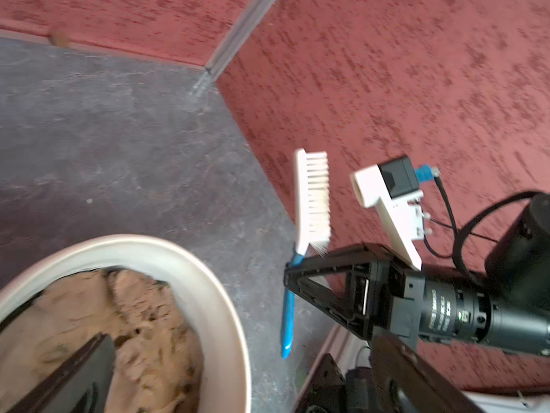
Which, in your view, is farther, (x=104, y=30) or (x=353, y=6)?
(x=353, y=6)

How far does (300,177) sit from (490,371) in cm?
66.6

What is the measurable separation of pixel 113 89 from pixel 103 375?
53.0 centimetres

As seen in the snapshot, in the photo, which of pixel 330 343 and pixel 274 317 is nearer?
pixel 274 317

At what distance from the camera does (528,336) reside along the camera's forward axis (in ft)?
0.730

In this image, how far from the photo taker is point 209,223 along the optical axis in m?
0.512

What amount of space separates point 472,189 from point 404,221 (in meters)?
0.452

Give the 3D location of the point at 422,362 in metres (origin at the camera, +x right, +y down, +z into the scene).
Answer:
(0.041, 0.041, 0.084)

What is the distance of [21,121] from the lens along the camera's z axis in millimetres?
331

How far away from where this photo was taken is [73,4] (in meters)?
0.416

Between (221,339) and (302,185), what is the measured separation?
0.161 m

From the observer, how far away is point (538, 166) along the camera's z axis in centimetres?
53.8

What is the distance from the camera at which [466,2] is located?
51.8 centimetres

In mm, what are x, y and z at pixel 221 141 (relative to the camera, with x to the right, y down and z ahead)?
(-135, -151, 654)

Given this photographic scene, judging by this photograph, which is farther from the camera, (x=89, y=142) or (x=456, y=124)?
(x=456, y=124)

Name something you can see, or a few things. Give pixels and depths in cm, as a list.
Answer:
- brush [312, 201]: 25.7 cm

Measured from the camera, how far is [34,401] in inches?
2.40

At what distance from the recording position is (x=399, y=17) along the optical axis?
1.871 ft
